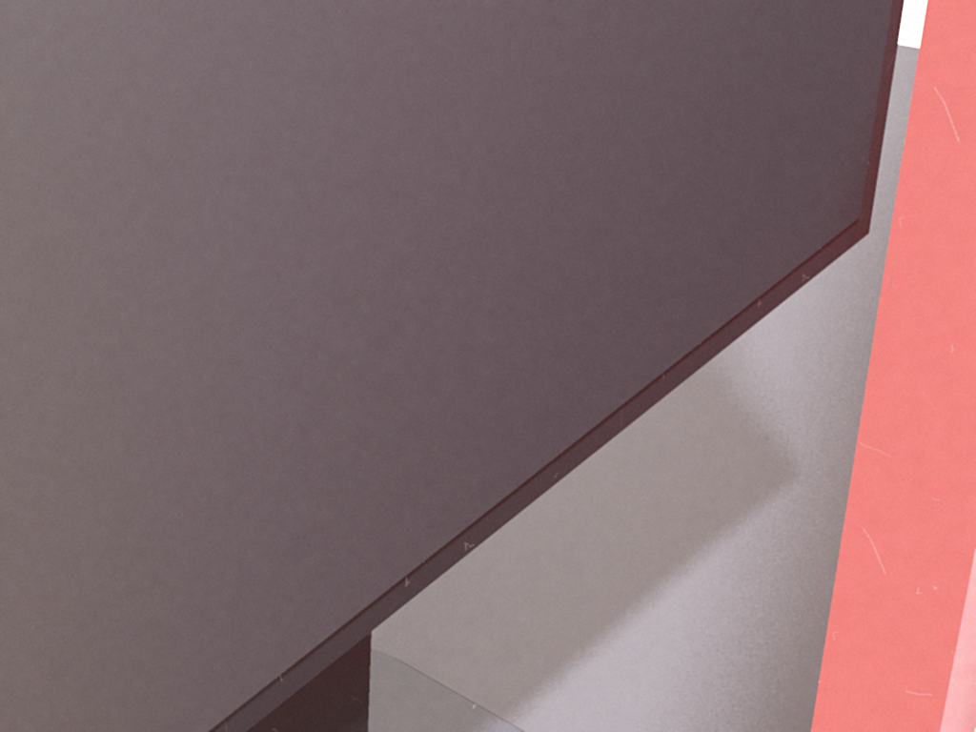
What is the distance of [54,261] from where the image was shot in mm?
597

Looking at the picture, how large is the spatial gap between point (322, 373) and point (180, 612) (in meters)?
0.065

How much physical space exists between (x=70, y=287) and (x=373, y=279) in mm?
112

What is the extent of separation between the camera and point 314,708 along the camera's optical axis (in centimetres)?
78.4

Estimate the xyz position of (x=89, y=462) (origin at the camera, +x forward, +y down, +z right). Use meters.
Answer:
(0.635, 0.021, -0.086)

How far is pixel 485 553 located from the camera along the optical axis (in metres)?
0.986

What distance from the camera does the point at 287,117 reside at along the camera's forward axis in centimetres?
64.3

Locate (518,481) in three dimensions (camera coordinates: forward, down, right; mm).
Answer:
(804, 32, 8)

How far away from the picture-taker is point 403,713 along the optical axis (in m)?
0.908

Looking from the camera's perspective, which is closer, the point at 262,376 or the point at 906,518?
the point at 906,518

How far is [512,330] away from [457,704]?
186 mm

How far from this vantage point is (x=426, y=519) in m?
0.770

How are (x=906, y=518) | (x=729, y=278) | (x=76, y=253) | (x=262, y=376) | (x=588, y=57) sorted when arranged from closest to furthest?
(x=906, y=518)
(x=76, y=253)
(x=262, y=376)
(x=588, y=57)
(x=729, y=278)

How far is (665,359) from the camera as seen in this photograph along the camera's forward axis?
0.848 m

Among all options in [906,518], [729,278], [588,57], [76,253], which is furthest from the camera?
[729,278]

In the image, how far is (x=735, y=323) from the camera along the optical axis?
0.878m

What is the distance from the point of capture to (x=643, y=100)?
773 millimetres

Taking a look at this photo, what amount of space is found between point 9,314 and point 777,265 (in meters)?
0.346

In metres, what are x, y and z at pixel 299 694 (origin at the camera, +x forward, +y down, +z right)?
(0.774, 0.086, -0.049)

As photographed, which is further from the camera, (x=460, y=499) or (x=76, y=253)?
(x=460, y=499)

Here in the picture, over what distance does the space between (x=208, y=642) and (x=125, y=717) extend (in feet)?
0.095

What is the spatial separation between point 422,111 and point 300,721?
18.3 cm

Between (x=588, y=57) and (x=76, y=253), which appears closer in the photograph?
(x=76, y=253)
